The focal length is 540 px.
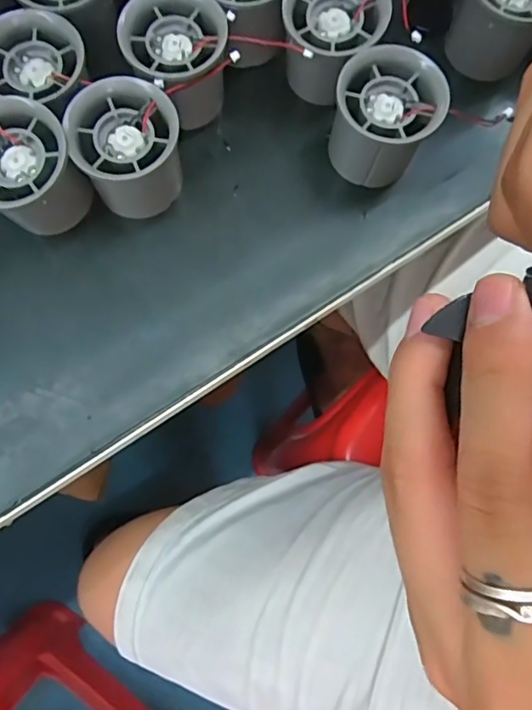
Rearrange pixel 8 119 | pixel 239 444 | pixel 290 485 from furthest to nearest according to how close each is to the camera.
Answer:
pixel 239 444
pixel 290 485
pixel 8 119

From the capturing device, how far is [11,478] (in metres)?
0.274

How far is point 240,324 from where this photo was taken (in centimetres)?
29.8

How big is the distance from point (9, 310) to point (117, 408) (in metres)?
0.083

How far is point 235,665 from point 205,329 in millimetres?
273

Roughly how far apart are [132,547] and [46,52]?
414 millimetres

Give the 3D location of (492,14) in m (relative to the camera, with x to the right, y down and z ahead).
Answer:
(0.123, -0.185, 0.284)

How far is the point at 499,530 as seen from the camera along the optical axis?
11.0 centimetres

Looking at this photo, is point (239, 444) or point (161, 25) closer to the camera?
point (161, 25)

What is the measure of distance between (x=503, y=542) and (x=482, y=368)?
0.035 metres

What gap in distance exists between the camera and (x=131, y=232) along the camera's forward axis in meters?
0.304

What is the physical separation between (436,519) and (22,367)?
234 millimetres

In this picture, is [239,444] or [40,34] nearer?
[40,34]

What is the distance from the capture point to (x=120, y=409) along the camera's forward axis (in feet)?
0.930

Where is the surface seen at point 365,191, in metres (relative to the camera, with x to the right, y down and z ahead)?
(0.059, -0.098, 0.315)

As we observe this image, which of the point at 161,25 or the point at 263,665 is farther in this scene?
the point at 263,665

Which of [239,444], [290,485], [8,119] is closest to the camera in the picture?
[8,119]

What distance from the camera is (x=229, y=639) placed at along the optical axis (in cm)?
42.1

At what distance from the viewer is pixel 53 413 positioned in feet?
0.918

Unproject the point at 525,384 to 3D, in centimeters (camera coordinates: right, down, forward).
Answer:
(5.3, 0.6, 11.3)

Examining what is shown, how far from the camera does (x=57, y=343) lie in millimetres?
289

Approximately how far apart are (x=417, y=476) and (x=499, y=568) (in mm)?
27

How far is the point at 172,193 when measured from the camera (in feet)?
1.001
